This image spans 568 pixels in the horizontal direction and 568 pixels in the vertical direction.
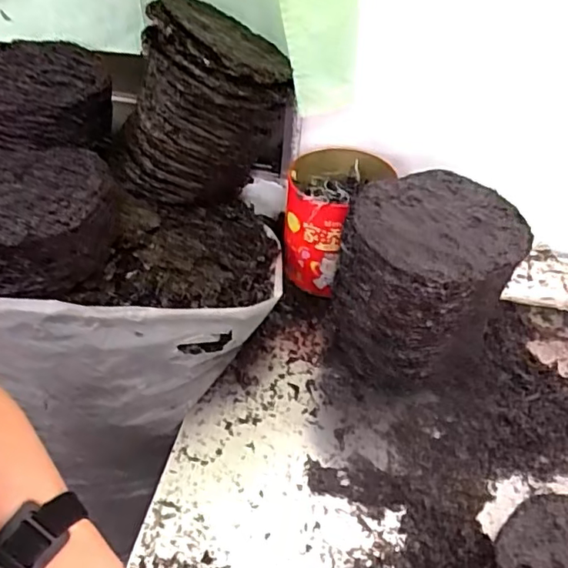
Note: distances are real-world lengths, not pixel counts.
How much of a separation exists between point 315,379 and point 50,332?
1.186 ft

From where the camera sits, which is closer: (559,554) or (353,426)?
(559,554)

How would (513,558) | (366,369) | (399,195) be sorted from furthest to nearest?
(366,369)
(399,195)
(513,558)

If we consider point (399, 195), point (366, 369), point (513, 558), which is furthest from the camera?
point (366, 369)

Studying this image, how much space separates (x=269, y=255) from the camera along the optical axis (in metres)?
0.862

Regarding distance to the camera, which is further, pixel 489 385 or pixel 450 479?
pixel 489 385

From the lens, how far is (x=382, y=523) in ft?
2.203

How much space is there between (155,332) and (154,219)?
0.643 ft

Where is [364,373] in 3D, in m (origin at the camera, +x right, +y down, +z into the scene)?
(0.114, 0.127, 0.798)

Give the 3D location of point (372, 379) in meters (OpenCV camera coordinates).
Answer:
(0.126, 0.136, 0.796)

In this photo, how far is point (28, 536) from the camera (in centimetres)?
34.0

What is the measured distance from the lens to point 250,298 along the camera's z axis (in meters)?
0.800

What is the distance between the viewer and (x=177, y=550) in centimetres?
63.8

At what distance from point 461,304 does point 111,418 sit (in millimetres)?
451

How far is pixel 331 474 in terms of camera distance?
71.0 centimetres

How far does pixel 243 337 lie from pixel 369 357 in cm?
17.4

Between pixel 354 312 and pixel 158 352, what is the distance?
0.255 meters

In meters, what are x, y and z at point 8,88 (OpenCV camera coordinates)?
(-0.387, -0.276, 0.791)

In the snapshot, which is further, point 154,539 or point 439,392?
point 439,392

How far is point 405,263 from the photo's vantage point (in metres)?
0.623

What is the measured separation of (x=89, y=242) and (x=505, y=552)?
59.1 cm

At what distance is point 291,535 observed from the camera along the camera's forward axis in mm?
654

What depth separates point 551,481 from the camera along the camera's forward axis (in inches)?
28.47
